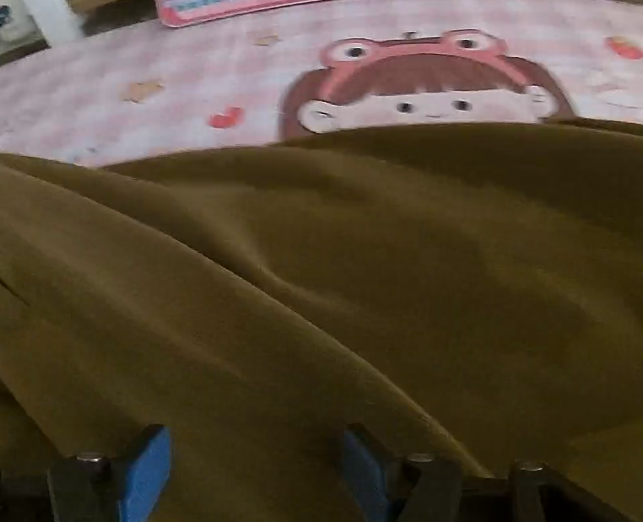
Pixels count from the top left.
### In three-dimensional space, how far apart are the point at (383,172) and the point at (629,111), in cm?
Approx. 21.6 centimeters.

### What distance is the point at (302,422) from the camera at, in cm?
Approx. 14.6 centimeters.

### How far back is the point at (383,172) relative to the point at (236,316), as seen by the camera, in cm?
Approx. 5.4 centimeters.

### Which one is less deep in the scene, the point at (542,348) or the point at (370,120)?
The point at (542,348).

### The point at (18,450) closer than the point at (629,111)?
Yes.

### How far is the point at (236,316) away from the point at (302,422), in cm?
Approx. 3.9 centimeters.

